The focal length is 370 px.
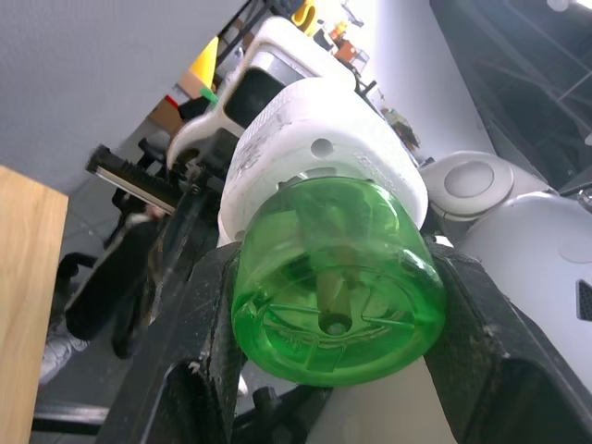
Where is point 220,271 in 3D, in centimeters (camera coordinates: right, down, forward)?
(-1.6, 1.1, 7.7)

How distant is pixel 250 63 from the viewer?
0.483ft

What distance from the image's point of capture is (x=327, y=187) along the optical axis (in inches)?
3.22

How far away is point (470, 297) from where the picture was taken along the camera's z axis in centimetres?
6.7

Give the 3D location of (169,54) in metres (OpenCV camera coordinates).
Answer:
(-0.263, -0.351, 0.769)

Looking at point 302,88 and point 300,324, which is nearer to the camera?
point 300,324

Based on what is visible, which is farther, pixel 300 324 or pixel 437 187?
pixel 437 187

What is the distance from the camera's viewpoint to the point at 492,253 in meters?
0.252

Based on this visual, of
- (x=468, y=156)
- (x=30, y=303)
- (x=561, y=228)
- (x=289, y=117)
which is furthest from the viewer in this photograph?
(x=30, y=303)

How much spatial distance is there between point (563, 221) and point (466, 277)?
21.3cm

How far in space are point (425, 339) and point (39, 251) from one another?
46.6cm

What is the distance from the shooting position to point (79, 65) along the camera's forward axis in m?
0.623

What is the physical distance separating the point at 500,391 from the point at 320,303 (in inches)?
1.33

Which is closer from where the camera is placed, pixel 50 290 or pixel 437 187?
pixel 437 187

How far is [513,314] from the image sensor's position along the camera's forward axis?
0.210ft

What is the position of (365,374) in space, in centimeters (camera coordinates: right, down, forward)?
(1.6, 3.4, 8.0)

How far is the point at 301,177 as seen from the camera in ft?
0.302

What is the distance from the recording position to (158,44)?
71.4cm

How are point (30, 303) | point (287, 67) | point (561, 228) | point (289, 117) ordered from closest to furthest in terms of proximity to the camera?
1. point (289, 117)
2. point (287, 67)
3. point (561, 228)
4. point (30, 303)

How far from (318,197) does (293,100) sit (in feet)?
0.113

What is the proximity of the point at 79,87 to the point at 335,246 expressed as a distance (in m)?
0.748

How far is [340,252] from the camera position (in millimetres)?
66

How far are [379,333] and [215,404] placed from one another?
0.034 metres
